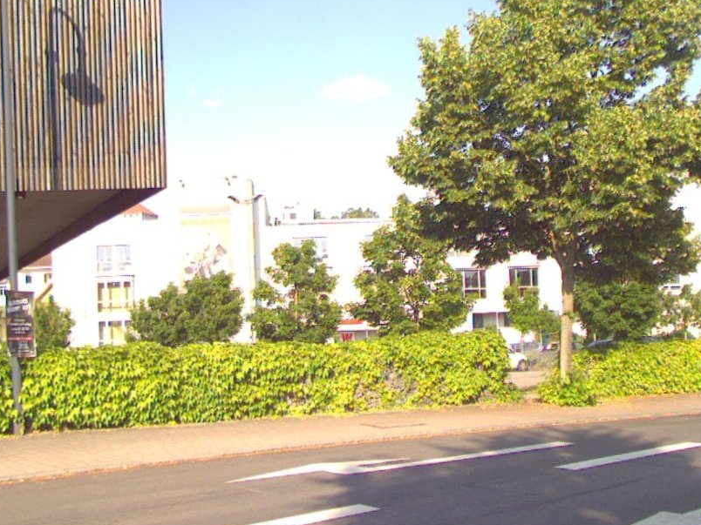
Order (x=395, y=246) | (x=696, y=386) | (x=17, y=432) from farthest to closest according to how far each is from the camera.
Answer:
1. (x=395, y=246)
2. (x=696, y=386)
3. (x=17, y=432)

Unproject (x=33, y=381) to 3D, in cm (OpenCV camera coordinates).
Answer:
(-423, 152, 1118)

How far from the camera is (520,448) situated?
34.1 ft

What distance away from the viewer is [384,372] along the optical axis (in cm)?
1463

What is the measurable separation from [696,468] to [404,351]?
6.31 metres

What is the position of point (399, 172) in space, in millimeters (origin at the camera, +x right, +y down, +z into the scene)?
(941, -1688, 17283)

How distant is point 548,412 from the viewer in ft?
46.7

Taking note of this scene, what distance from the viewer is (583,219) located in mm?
14769

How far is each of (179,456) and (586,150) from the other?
26.9 feet

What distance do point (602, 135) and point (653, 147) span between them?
1.32 metres

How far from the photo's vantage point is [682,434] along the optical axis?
11.8m

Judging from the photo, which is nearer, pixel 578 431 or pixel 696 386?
pixel 578 431

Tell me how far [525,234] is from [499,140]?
1674 mm

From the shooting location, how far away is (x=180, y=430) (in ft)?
37.6

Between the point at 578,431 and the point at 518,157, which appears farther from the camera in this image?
the point at 518,157

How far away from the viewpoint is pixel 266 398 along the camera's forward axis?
13.2 m

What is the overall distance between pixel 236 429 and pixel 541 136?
22.2 ft

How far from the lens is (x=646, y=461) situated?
9514 mm

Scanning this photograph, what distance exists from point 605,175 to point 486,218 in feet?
6.89

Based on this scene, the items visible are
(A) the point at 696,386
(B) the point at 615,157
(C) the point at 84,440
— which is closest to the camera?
(C) the point at 84,440

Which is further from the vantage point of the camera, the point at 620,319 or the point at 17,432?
the point at 620,319

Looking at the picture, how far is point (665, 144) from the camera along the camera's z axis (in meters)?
14.4

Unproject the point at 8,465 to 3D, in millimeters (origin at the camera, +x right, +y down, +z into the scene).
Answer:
(-3541, 2021, 8612)
